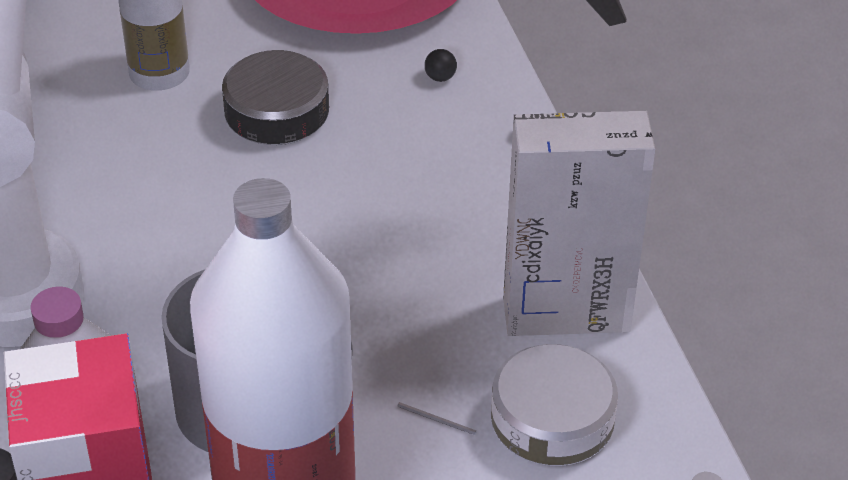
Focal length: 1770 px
Tell me the distance between the can at [554, 404] and the surface at [17, 366]. I need it in cm.
Answer:
About 37.1 cm apart.
How far is the box at [576, 221] from where the picture was taken? I need it in cm.
Answer:
Approximately 119.2 cm.
What distance is there between the box at [576, 221] and the bottle at [274, 349]? I need it in cm.
Answer:
Approximately 31.4 cm.
How far is the bottle at [274, 349] from where the picture was taken? I need it in cm.
Answer:
About 94.7 cm.
what depth is the surface at [305, 47] at
I need it in cm.
Answer:
Maybe 150.1 cm.
Quick one: depth of the surface at [319, 445]? I need it in cm.
Answer:
It's 101.4 cm away.
In three-dimensional space, how far apart are the surface at [499, 185] and the surface at [319, 445]? I need it in cm.
Answer:
approx 42.0 cm
